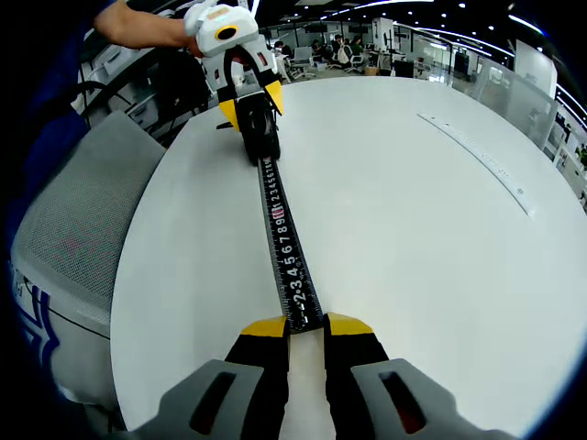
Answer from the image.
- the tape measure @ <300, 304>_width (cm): 2.3
